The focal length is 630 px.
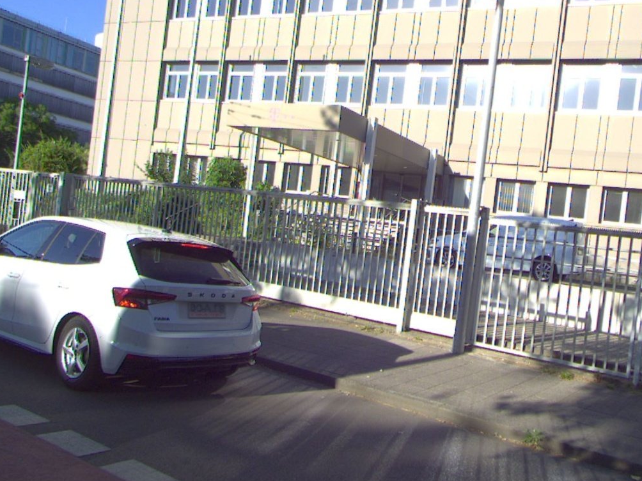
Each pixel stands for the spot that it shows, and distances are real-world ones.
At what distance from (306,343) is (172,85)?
1323 inches

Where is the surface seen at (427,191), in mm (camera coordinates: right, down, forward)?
(4758, -2087, 27689)

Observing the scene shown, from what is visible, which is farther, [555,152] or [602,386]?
[555,152]

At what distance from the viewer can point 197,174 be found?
3772 centimetres

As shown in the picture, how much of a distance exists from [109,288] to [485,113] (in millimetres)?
5529

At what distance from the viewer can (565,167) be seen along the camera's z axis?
2632 centimetres

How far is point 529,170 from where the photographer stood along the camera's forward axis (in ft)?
89.3

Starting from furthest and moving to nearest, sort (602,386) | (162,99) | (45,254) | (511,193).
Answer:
(162,99) → (511,193) → (602,386) → (45,254)

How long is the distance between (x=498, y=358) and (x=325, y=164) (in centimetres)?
2493

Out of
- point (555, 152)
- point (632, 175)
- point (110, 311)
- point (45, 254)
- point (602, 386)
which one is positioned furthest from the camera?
point (555, 152)

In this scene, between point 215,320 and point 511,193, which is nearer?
point 215,320

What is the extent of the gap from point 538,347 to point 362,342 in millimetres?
3066

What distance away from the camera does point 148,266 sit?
560 centimetres

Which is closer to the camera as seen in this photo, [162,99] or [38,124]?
[162,99]

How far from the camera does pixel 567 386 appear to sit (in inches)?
294

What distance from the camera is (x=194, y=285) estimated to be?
221 inches

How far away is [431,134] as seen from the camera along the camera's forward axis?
29.9 m

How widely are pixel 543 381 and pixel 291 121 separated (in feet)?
52.2

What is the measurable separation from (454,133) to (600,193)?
24.0ft

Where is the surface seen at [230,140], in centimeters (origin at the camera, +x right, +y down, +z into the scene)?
(-487, -530, 3604)

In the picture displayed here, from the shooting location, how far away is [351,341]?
9136 mm

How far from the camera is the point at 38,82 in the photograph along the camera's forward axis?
82.1 metres

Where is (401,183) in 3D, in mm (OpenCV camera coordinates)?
(4045, -2737, 31033)
